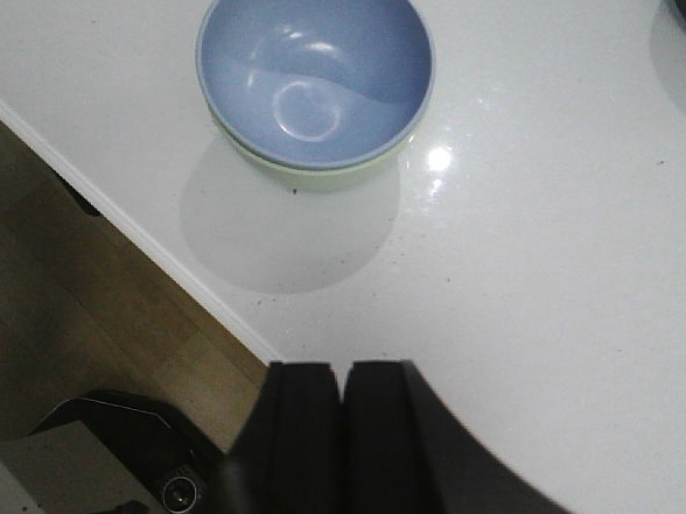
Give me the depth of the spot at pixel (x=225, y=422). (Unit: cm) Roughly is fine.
107 cm.
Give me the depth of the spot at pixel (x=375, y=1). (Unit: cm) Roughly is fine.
35 cm.
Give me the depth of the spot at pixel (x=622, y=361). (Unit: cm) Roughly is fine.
32 cm.
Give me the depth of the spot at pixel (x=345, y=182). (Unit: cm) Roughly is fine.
34 cm.
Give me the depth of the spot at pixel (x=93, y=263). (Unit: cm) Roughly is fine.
121 cm.
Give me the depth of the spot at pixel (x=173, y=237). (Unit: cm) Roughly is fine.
36 cm.
